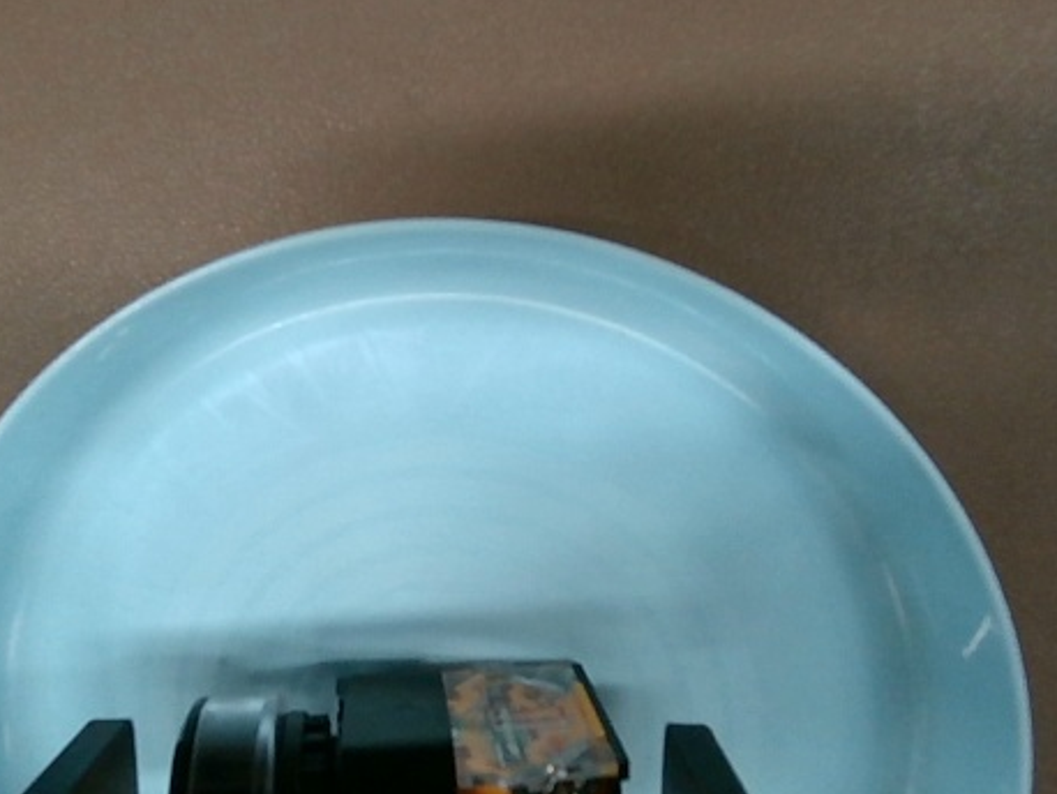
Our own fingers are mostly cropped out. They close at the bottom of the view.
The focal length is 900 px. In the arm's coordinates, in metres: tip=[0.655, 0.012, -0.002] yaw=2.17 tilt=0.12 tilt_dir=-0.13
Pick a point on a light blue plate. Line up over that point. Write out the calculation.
Light blue plate: at (398, 437)
Spot straight below the gripper: (398, 772)
Error right in the image ≈ 0.003 m
Error up in the image ≈ 0.065 m
Image right, in the arm's axes = (cos(yaw), sin(yaw)) = (cos(2.17), sin(2.17)) = (-0.564, 0.826)
Image up, in the arm's axes = (-sin(yaw), cos(yaw)) = (-0.826, -0.564)
Move = error right × image right + error up × image up = 0.003 × (-0.564, 0.826) + 0.065 × (-0.826, -0.564) = (-0.055, -0.034) m
Goal = tip + move = (0.655, 0.012) + (-0.055, -0.034) = (0.600, -0.022) m
Length of the move = √((-0.055)² + (-0.034)²) = 0.065 m
Lined up to begin with (within 0.02 m)? 0.065 ≥ 0.02, so no
